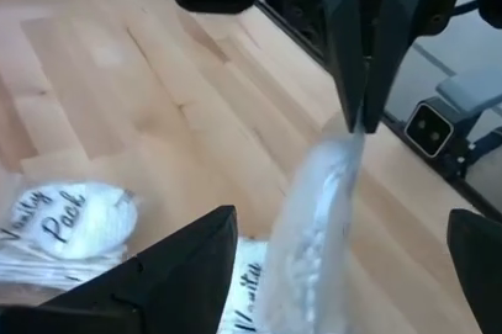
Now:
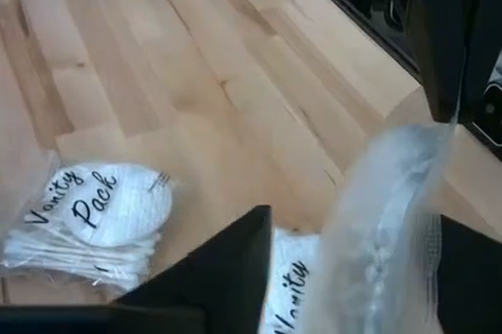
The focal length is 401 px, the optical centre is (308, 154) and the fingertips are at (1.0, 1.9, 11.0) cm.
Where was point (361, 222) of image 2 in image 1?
[301, 214]
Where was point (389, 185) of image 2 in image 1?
[320, 184]
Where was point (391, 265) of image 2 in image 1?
[324, 244]
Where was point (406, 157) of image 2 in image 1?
[332, 162]
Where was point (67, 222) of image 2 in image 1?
[37, 238]
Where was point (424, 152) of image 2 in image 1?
[340, 157]
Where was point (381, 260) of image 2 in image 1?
[318, 240]
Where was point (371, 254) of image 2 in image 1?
[310, 237]
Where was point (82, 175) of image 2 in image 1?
[49, 195]
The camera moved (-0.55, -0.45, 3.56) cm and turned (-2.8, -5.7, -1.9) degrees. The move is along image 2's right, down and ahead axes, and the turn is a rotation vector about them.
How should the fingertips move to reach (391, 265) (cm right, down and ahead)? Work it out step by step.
Match in image 1: (324, 244)
Lens distortion: small
With the camera's turn undone = (324, 244) rotated by (2.8, 5.7, 1.9) degrees = (361, 225)
Shift in y = 225 - 265 = -40 px
Pixels from centre = 225 - 154 = 71 px
Depth = (focal length * move down - pixels from centre * move ahead) / shift = (401 * (-0.45) - 71 * 3.56) / (-40) = (-180.45 - 252.76) / (-40) = -433.21 / (-40) = 10.8 cm
Right of the camera = (x - centre x) * depth / focal length = (391 - 308) * 10.8 / 401 = 2.2 cm
Down from the camera = (y - centre y) * depth / focal length = (265 - 154) * 10.8 / 401 = 3.0 cm
Offset = (right, down, depth) - fingertips = (2.2, 3.0, 10.8) - (1.0, 1.9, 11.0) = (1.2, 1.1, -0.2) cm
Is that point where the fingertips would close? maybe
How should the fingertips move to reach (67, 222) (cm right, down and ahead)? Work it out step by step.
Match in image 1: (37, 238)
Lens distortion: small
With the camera's turn undone = (37, 238) rotated by (2.8, 5.7, 1.9) degrees = (91, 206)
Shift in x = 91 - 67 = 24 px
Pixels from centre = 91 - 308 = -217 px
Depth = (focal length * move right - pixels from centre * move ahead) / shift = (401 * (-0.55) - (-217) * 3.56) / 24 = (-220.55 - (-772.52)) / 24 = 551.97 / 24 = 23.0 cm
Right of the camera ~ -14.0 cm
Down from the camera ~ 4.0 cm
Offset = (right, down, depth) - fingertips = (-14.0, 4.0, 23.0) - (1.0, 1.9, 11.0) = (-15.0, 2.1, 12.0) cm
Is that point where the fingertips would close? no
